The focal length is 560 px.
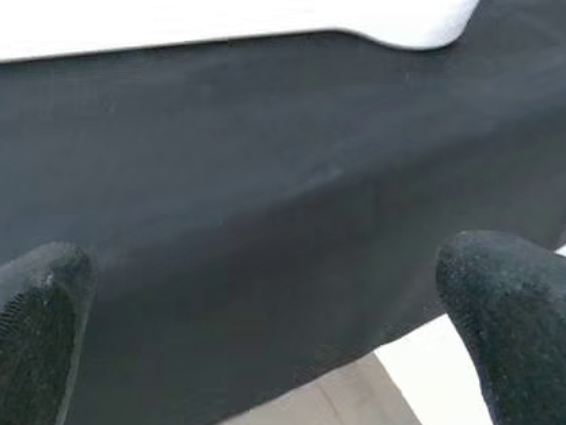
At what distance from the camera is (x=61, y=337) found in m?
0.083

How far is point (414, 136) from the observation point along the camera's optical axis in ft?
0.781

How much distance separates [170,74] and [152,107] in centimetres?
2.3

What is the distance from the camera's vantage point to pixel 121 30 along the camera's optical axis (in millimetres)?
229

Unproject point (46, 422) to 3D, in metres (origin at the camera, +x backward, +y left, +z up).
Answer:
(-0.077, 0.033, -0.030)

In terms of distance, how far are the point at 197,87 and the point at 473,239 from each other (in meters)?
0.165

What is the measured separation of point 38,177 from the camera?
0.194 metres

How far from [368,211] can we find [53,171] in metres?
0.125

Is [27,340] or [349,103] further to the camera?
[349,103]

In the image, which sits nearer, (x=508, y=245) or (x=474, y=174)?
(x=508, y=245)

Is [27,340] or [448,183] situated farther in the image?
[448,183]

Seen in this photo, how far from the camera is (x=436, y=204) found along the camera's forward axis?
0.826 ft

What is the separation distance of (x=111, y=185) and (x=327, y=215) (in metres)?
0.084

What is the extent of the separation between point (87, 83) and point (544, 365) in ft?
0.672

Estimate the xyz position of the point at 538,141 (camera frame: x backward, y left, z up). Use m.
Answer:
(-0.264, -0.116, 0.032)

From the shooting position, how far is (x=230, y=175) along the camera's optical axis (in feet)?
0.686

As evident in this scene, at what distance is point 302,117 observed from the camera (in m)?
0.234

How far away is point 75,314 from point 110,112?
0.146 metres

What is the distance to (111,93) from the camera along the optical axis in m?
0.226

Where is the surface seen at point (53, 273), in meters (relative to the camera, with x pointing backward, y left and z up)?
(-0.084, 0.036, -0.010)

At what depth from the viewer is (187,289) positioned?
0.663 ft
